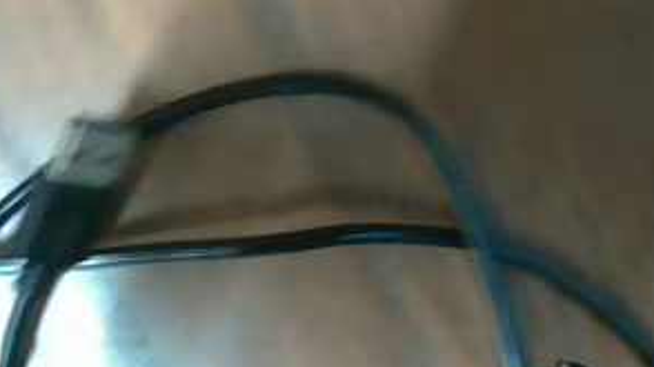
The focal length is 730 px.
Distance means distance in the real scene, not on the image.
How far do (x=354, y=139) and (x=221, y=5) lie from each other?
4.2 cm

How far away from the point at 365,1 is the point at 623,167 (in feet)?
0.22

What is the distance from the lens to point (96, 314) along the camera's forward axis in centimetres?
15.9

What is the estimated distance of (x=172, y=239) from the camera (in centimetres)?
16.0

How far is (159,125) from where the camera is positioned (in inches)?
6.19

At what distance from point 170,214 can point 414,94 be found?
0.06m

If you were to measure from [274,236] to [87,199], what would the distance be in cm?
4.3

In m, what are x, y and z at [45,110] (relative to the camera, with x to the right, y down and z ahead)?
(-0.063, -0.016, 0.154)

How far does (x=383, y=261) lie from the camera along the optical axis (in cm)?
16.6

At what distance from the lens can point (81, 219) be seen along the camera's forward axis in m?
0.16

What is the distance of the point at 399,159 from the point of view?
16.5 centimetres

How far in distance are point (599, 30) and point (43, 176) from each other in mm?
126

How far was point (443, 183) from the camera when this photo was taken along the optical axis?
0.17 m

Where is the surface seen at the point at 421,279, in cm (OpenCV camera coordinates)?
(2.0, 2.1, 16.7)

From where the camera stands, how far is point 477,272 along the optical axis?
169 millimetres

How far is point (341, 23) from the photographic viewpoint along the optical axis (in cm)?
16.1

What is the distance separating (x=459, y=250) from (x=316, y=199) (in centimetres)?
3.3

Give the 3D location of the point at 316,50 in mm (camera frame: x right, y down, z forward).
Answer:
(-3, -29, 161)
